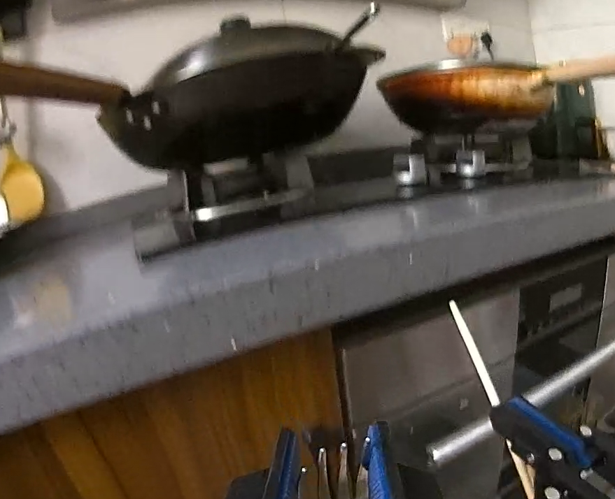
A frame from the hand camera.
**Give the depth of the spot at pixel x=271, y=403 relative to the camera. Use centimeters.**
Roughly 29.4 centimeters.

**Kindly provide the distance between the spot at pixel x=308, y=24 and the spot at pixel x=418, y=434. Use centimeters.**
Roughly 81.1 centimeters.

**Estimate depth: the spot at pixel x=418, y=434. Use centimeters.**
Roughly 36.2 centimeters.

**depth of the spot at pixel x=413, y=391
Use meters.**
Roughly 0.349 meters.

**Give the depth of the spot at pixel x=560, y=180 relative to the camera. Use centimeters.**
Roughly 50.5 centimeters.

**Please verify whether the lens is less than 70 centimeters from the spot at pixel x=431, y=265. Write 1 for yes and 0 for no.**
1

